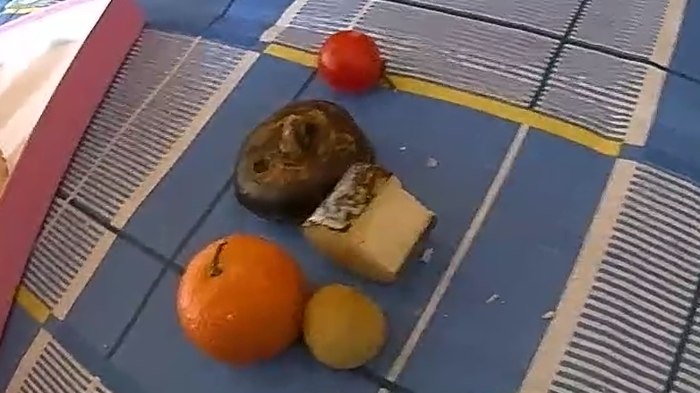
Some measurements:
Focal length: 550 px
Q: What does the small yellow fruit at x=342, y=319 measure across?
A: 2.4 centimeters
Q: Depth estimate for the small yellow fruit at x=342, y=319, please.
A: 15.3 centimeters
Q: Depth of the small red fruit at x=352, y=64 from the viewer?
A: 20.4 centimeters
